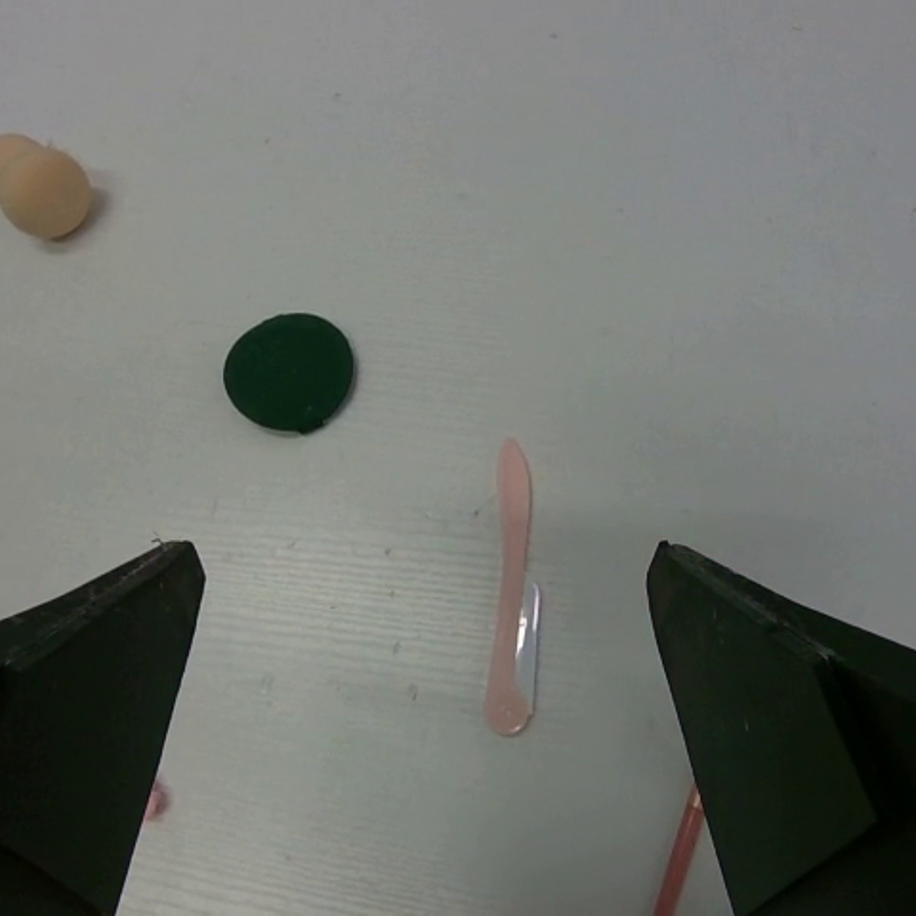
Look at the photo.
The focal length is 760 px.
Should an alarm that triggers when the dark-green round compact seen at column 289, row 373 is left of the gripper in the camera view stay silent?
(1) yes (2) no
Answer: 2
Rotate this picture by 180°. Which side is the pink stick seen at column 512, row 582 on relative to the beige sponge seen at column 35, row 186, right or left?
(1) left (2) right
Answer: 1
Reading the image from its left edge, does the thin pink pencil seen at column 678, row 859 come later than the dark-green round compact seen at column 289, row 373?
(1) yes (2) no
Answer: 1
To move the beige sponge seen at column 35, row 186 onto the spot of the pink stick seen at column 512, row 582 by the shortest path, which way does it go in the image, left or right?
(1) left (2) right
Answer: 2
On which side of the thin pink pencil seen at column 678, row 859, left or right as the camera sees it, should a brace go so it doesn't tip when the gripper pushes it sideways?
(1) right (2) left
Answer: 1
Starting a slow upward pan at the bottom of the picture, which would a viewer see before the other: the dark-green round compact seen at column 289, row 373 or the pink stick seen at column 512, row 582?
(1) the dark-green round compact (2) the pink stick
Answer: 2
